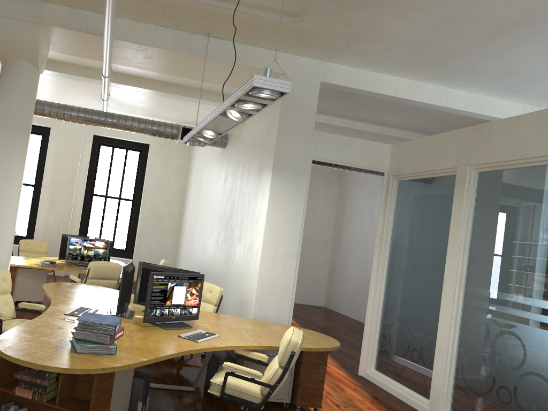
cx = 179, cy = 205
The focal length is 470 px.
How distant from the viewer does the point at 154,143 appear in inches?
528

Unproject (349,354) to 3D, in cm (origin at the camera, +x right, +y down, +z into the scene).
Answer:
(295, 257, 823)

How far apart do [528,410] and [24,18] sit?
703 cm

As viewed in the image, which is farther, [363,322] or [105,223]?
[105,223]

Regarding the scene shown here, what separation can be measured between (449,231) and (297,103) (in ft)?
8.50

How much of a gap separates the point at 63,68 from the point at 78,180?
181 inches

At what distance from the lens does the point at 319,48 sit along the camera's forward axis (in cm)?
645

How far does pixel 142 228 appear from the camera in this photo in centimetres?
1330

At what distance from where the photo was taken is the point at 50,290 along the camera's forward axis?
600 cm

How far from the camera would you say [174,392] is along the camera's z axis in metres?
5.13

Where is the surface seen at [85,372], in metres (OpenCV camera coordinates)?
(-0.63, 1.13, 3.20)

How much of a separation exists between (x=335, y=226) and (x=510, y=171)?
9364 millimetres

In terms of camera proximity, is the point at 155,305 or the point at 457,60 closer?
the point at 155,305

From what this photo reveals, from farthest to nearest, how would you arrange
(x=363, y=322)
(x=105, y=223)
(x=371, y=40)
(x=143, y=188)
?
(x=105, y=223) → (x=143, y=188) → (x=363, y=322) → (x=371, y=40)

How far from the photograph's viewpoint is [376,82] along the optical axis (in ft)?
23.0

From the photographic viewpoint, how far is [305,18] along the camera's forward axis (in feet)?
18.2

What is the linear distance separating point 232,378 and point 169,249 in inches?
364

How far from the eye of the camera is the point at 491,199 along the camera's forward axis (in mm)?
5191

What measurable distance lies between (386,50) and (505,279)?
3165 mm

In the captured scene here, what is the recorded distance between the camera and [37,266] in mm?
8217

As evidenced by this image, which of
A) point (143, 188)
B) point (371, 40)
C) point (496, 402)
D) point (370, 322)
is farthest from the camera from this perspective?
point (143, 188)

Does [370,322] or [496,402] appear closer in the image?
[496,402]

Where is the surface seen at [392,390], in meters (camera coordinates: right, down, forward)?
(2.79, 2.42, 6.20)
